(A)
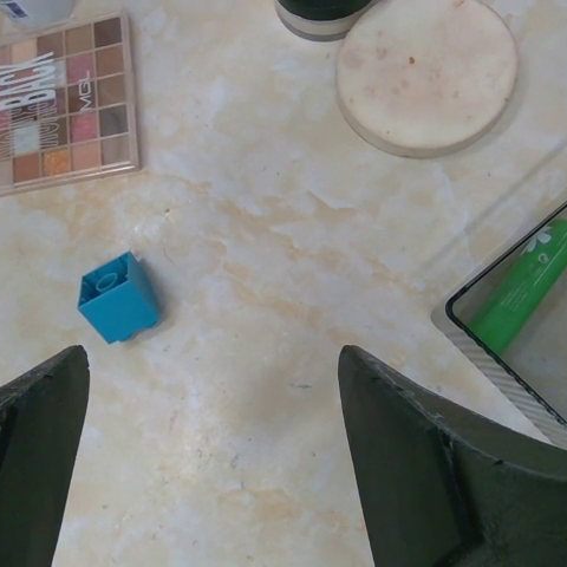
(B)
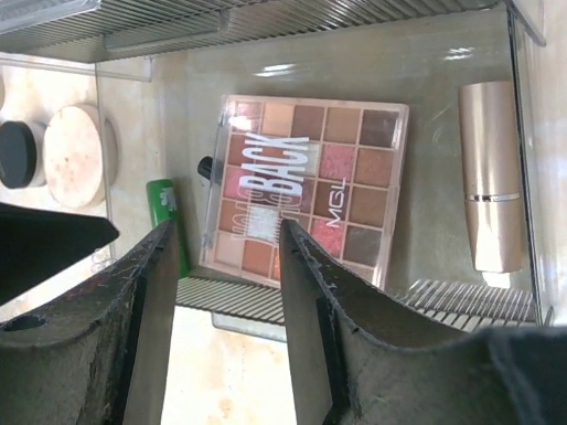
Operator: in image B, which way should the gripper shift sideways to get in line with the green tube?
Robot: Left.
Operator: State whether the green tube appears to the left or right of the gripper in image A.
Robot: Right.
